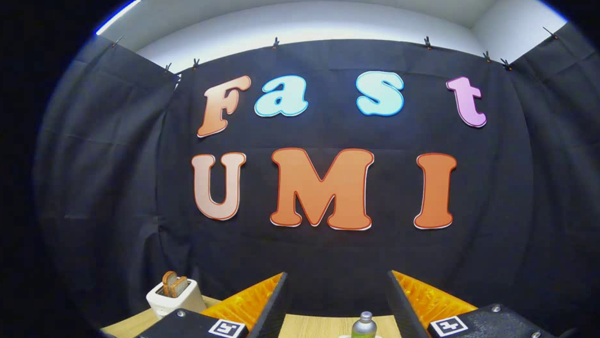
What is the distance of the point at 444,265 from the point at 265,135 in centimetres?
90.6

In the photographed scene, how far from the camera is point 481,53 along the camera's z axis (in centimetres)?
65.5

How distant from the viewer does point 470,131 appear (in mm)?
623

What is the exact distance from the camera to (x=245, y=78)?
3.027 ft

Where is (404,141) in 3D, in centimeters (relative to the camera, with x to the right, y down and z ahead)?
(36.6, -12.0, 68.3)

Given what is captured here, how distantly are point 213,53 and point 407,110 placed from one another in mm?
1187

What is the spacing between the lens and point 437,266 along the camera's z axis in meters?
0.577

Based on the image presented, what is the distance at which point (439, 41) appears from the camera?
2.384 feet

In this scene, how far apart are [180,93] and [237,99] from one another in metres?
0.440

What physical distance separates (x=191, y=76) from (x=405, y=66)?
1.129 m

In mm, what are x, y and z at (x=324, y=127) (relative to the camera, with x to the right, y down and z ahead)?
(86, -178, 767)

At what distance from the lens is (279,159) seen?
0.785 m

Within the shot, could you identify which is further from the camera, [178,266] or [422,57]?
[178,266]

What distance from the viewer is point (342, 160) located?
722 millimetres

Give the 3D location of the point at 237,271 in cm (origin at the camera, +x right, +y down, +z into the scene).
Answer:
(-28.7, 48.0, 77.3)

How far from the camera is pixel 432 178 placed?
63.5cm

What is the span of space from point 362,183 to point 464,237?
46.8 cm

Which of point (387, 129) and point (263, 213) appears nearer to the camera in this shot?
point (387, 129)

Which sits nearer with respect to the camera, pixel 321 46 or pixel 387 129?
pixel 387 129

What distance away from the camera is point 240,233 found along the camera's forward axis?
791mm

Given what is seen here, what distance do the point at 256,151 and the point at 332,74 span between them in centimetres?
47.7
